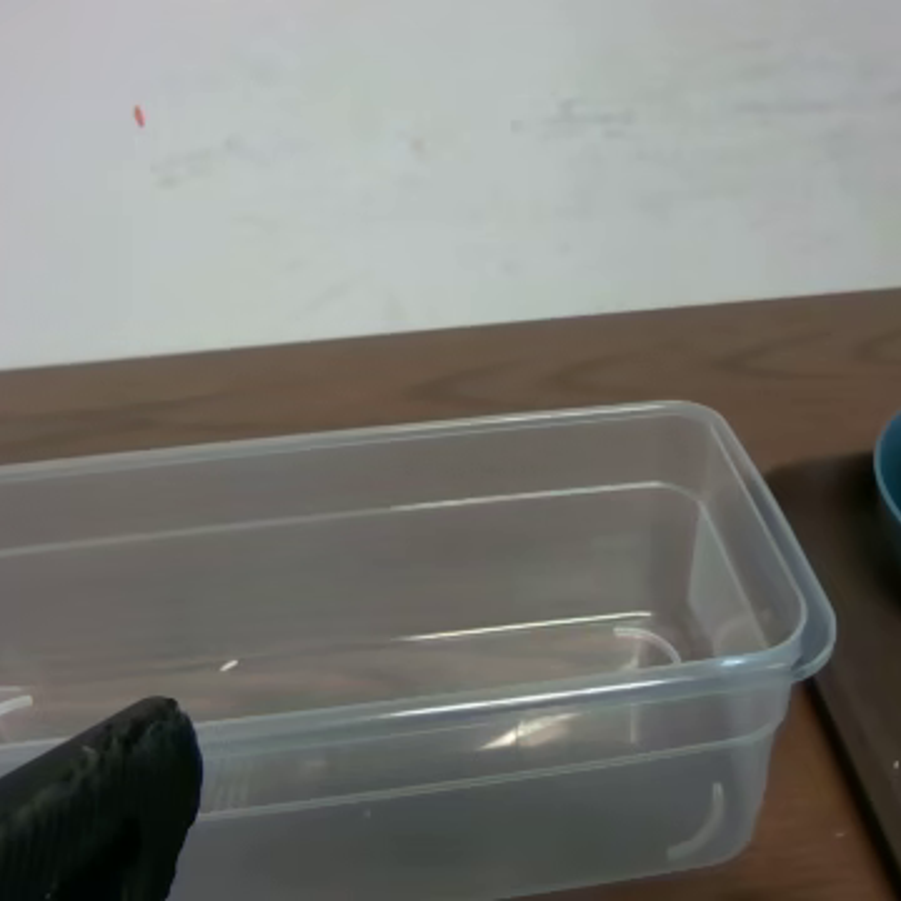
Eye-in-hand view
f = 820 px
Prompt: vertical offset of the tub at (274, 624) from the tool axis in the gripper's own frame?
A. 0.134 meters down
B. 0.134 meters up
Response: A

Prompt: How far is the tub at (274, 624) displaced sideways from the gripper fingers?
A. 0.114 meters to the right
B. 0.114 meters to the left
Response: B

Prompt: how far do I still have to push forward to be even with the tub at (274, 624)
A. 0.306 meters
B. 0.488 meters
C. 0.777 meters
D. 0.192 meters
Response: D

